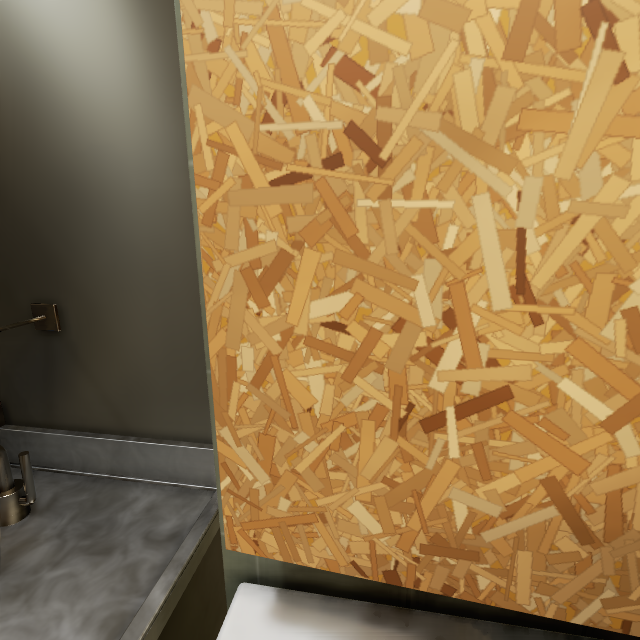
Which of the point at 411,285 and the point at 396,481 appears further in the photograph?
the point at 396,481

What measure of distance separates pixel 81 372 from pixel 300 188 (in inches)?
25.28

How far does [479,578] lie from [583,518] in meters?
0.10

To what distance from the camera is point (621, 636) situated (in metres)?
0.43

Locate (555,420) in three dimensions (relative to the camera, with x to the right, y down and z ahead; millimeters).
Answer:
(164, 70, 259)

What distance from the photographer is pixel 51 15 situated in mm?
551

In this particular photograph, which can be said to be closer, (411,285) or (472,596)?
(411,285)

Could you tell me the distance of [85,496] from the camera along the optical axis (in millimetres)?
673

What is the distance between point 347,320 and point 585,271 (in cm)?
15.6

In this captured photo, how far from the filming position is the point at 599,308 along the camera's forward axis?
9.30 inches

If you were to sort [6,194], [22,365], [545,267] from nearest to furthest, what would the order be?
[545,267] → [6,194] → [22,365]

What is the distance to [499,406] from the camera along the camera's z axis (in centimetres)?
26.6

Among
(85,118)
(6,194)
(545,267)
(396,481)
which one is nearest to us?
(545,267)

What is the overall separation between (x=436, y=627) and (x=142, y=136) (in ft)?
2.53

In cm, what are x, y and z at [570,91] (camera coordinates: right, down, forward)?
(14.4, -13.1, 21.4)

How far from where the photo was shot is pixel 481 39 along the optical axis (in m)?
0.22

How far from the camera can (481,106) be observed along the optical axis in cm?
22.6

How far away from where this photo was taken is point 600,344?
241 millimetres

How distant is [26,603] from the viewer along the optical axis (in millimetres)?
481

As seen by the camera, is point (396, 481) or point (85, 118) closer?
point (396, 481)

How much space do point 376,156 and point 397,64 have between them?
5.4 cm

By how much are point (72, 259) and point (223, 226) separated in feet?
1.66

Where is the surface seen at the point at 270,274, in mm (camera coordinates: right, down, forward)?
(-38, -35, 284)
